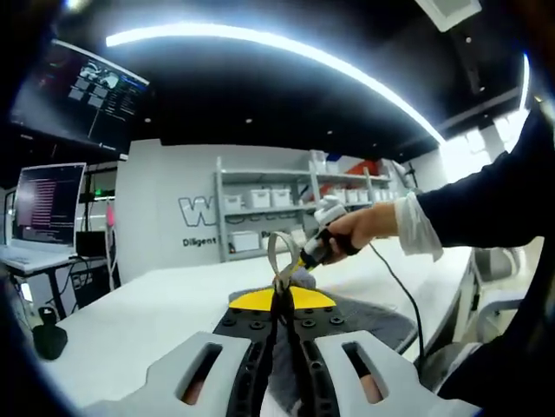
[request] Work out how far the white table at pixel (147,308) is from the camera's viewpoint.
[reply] 0.30 m
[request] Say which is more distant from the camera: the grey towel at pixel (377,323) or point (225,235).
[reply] Point (225,235)
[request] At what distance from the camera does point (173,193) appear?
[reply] 2.54 m
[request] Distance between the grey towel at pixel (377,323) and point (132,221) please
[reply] 2.85 m
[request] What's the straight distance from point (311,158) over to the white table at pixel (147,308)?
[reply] 3.15 m
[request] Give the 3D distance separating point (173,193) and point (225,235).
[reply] 1.18 m
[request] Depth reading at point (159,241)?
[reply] 2.16 m
